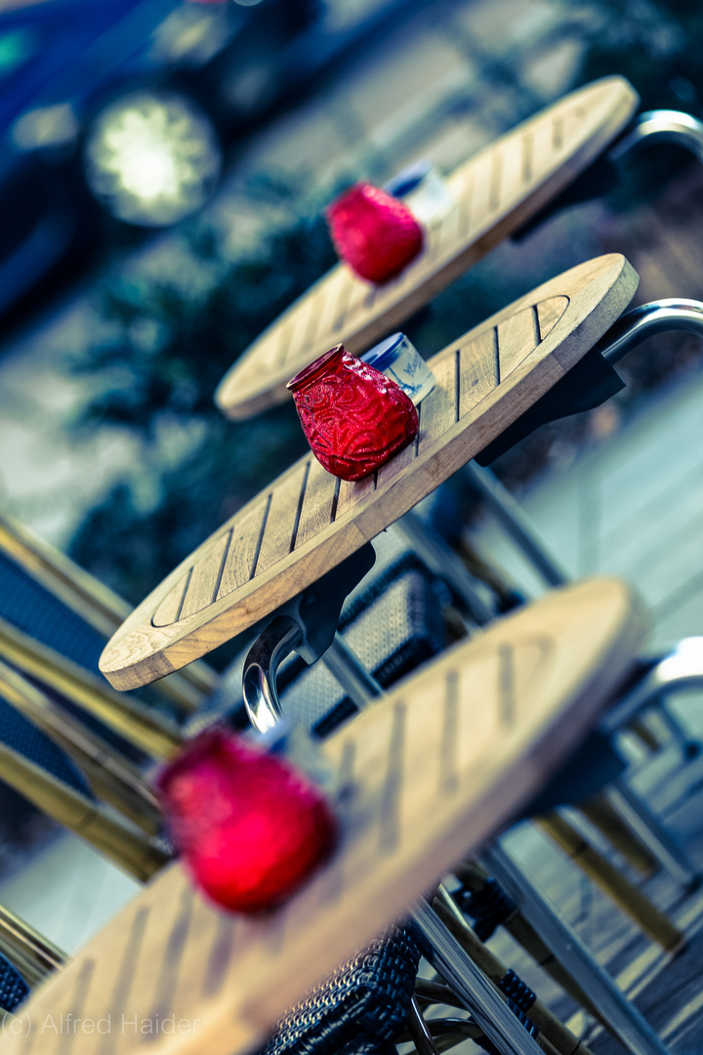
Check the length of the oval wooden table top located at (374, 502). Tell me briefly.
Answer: It comes to about 56.3 centimeters.
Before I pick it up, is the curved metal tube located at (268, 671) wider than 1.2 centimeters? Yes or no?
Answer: yes
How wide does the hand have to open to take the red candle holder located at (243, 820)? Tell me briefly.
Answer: Something like 9.2 centimeters.
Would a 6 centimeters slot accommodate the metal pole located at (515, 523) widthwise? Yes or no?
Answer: yes
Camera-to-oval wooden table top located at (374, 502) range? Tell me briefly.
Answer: 118.3 centimeters.
